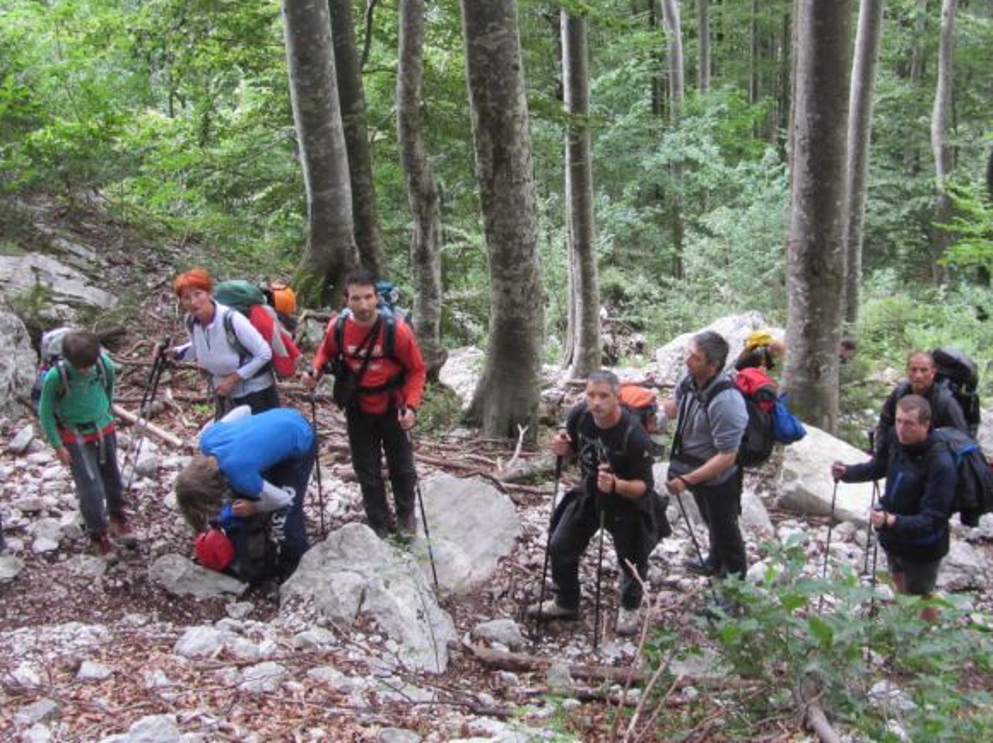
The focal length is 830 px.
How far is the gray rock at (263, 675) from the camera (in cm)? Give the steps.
Edges: (240, 678), (287, 675)
True size ≈ 24.0 cm
Size in pixels = sqrt((287 - 240)^2 + (678 - 675)^2) = 47 px
Depth = focal length * true size / size in pixels = 830 * 24.0 / 47 = 423.8 cm
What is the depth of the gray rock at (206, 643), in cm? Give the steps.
Edges: (176, 641), (228, 641)
True size ≈ 28.8 cm
Size in pixels = 228 - 176 = 52 px
Depth = focal length * true size / size in pixels = 830 * 28.8 / 52 = 459.7 cm
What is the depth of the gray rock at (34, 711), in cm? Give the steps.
Edges: (15, 714), (57, 709)
True size ≈ 19.0 cm
Size in pixels = sqrt((57 - 15)^2 + (714 - 709)^2) = 42 px
Depth = focal length * true size / size in pixels = 830 * 19.0 / 42 = 375.5 cm
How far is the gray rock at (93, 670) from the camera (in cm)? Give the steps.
Edges: (74, 672), (112, 672)
True size ≈ 18.7 cm
Size in pixels = 112 - 74 = 38 px
Depth = focal length * true size / size in pixels = 830 * 18.7 / 38 = 408.4 cm
